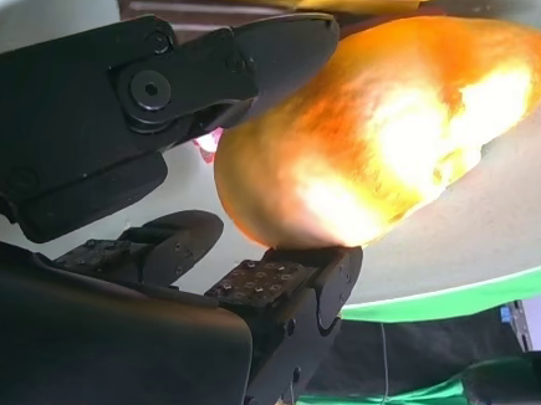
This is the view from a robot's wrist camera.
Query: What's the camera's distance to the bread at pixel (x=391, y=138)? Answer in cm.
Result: 11.2cm
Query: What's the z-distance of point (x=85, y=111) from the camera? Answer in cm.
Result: 7.3cm
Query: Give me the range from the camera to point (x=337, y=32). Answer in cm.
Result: 10.7cm
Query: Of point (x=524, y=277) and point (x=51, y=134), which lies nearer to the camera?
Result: point (x=51, y=134)
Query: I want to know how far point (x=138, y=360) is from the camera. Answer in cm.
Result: 6.3cm
